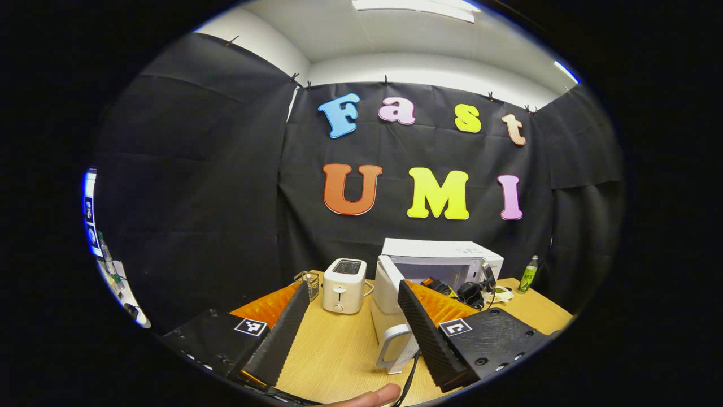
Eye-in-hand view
Along the viewing direction, how far away is the spot at x=301, y=89? Answer in a sentence.
It's 99.6 cm away.
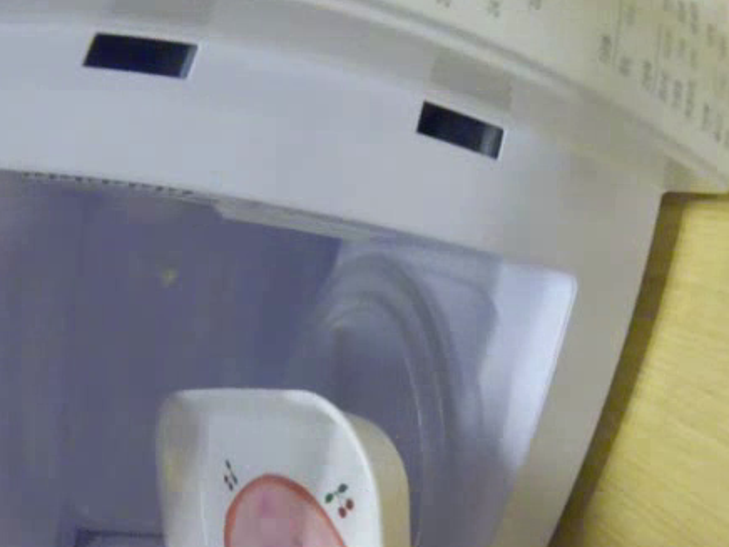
Along the viewing direction, how far away is the white microwave oven seen at x=238, y=273? Answer in a sentence.
It's 41.2 cm away.
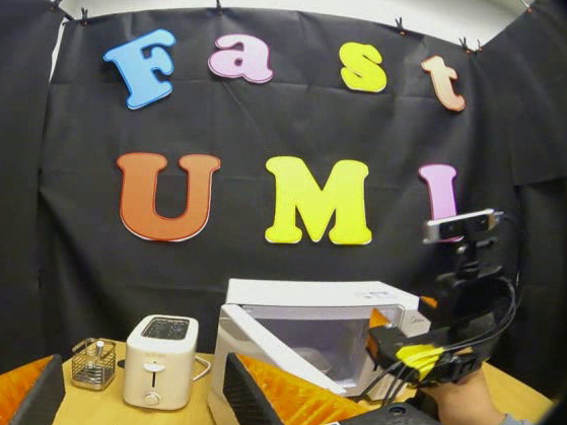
Along the viewing direction, how far away is the spot at x=141, y=392? Answer in a sentence.
It's 44.3 cm away.
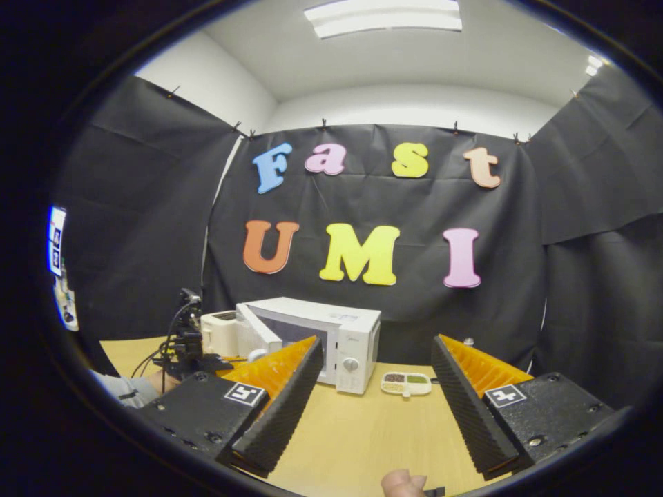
Along the viewing direction, how far away is the food tray seen at x=405, y=384? Answer in a sentence.
It's 55.7 cm away.
